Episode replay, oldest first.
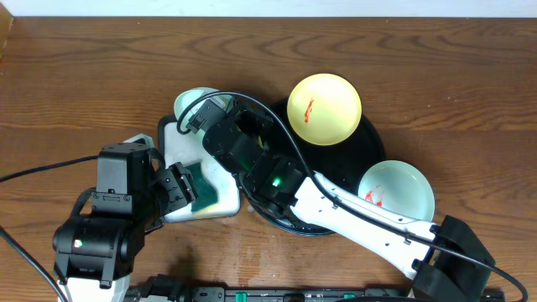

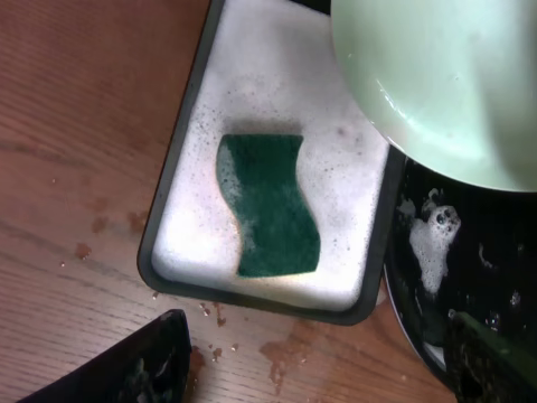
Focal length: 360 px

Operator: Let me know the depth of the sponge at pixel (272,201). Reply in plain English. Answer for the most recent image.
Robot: The distance between the camera and the sponge at pixel (272,201) comes out to 11.4 inches.
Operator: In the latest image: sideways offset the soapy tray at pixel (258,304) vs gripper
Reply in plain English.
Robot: The horizontal offset in the image from the tool tip to the soapy tray at pixel (258,304) is 1.9 inches left.
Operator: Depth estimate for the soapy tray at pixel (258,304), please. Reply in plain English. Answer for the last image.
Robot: Looking through the camera, the soapy tray at pixel (258,304) is about 11.5 inches away.
